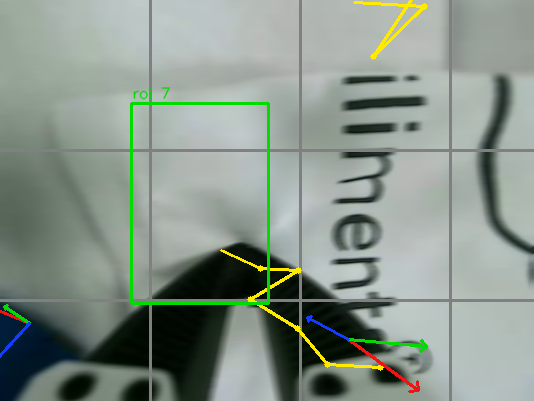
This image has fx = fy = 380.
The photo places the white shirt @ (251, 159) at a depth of 0.129 m.
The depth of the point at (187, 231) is 0.135 m.
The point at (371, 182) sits 0.140 m from the camera.
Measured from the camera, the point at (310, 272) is 0.145 m away.
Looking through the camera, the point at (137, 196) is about 0.128 m away.
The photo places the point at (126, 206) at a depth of 0.129 m.
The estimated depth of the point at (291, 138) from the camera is 0.132 m.
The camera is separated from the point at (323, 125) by 0.132 m.
